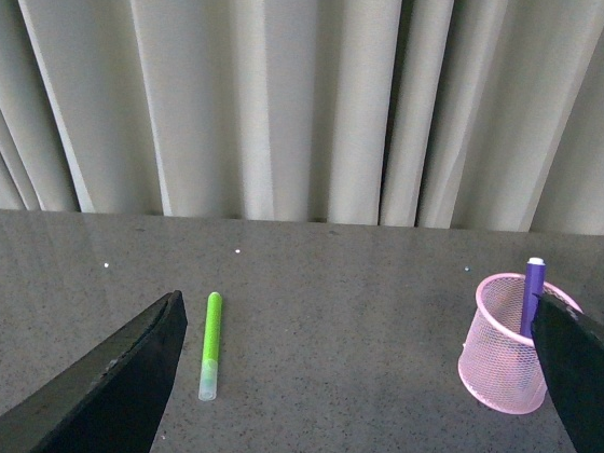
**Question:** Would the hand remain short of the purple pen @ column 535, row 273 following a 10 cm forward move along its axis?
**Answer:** Yep

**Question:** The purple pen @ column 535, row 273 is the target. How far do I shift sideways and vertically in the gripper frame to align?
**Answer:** Right by 19.2 cm, then down by 16.9 cm

